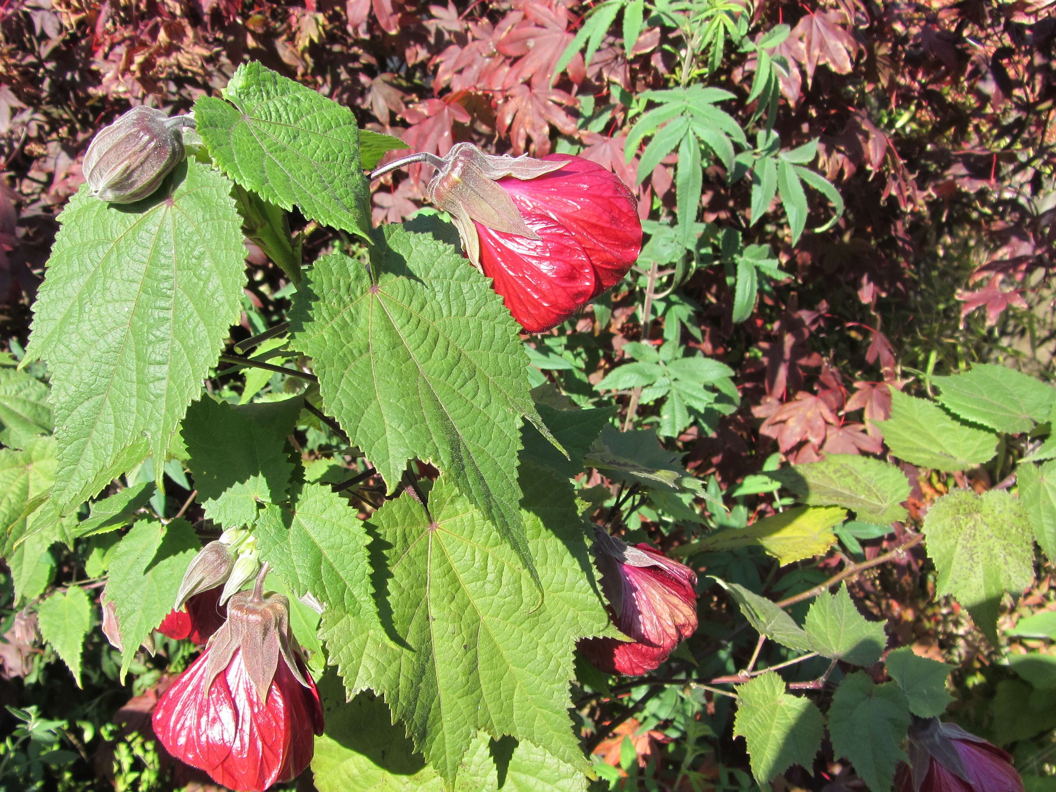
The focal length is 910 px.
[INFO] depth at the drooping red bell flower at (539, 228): 9 inches
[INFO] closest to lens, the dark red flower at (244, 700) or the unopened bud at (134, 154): the unopened bud
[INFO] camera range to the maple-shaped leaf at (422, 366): 8 inches
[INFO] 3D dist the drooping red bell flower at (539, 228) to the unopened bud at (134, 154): 4 inches
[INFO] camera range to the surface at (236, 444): 10 inches
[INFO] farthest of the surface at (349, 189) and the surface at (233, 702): the surface at (233, 702)
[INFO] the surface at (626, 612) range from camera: 12 inches
